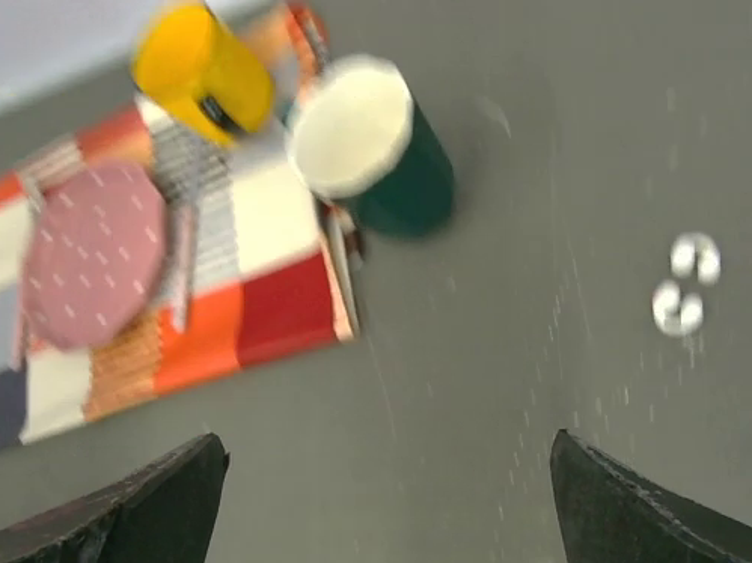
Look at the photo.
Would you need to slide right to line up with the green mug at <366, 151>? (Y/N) N.
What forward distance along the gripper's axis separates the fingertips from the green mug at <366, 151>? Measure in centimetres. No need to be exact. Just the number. 26
